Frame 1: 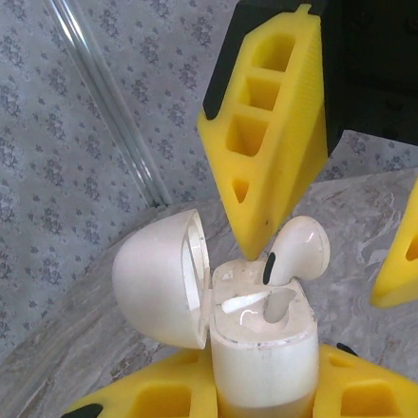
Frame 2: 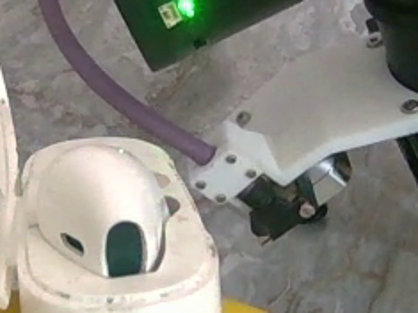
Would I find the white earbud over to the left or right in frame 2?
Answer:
left
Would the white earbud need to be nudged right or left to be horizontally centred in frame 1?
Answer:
left
